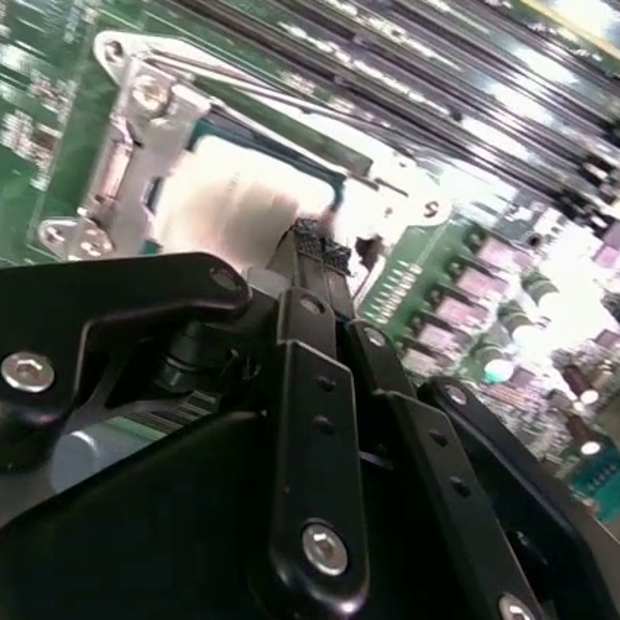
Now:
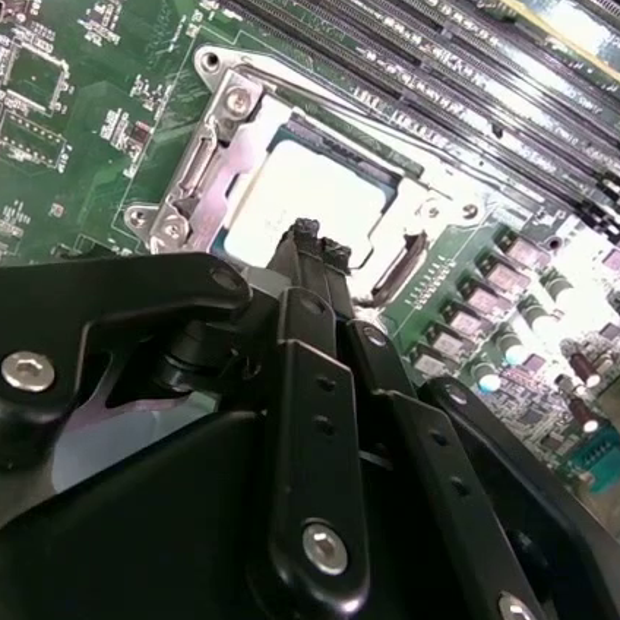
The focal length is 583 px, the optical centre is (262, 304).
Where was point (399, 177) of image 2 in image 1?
[344, 174]
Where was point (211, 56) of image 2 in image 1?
[114, 44]
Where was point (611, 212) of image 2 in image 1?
[598, 202]
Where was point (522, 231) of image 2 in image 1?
[495, 229]
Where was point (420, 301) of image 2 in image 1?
[383, 314]
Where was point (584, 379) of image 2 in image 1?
[579, 395]
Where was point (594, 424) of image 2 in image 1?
[594, 446]
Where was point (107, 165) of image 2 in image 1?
[14, 177]
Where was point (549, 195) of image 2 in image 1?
[521, 185]
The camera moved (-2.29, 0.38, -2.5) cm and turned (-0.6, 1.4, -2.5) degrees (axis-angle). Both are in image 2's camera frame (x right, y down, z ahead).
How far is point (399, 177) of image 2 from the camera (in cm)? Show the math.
Same point in image 1: (344, 174)
Lens distortion: small
Without the rotation = (344, 174) rotated by (0.6, -1.4, 2.5) degrees = (335, 171)
Shift in x = 335 - 399 = -64 px
Pixels from centre = 335 - 262 = 73 px
Depth = (focal length × move right - pixels from centre × move ahead) / shift = (583 × (-2.29) - 73 × (-2.5)) / (-64) = (-1335.07 - (-182.5)) / (-64) = -1152.57 / (-64) = 18.0 cm
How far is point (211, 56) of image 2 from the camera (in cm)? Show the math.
Same point in image 1: (114, 44)
Lens distortion: small
Without the rotation = (114, 44) rotated by (0.6, -1.4, 2.5) degrees = (110, 28)
Shift in x = 110 - 211 = -101 px
Pixels from centre = 110 - 262 = -152 px
Depth = (focal length × move right - pixels from centre × move ahead) / shift = (583 × (-2.29) - (-152) × (-2.5)) / (-101) = (-1335.07 - 380) / (-101) = -1715.07 / (-101) = 17.0 cm
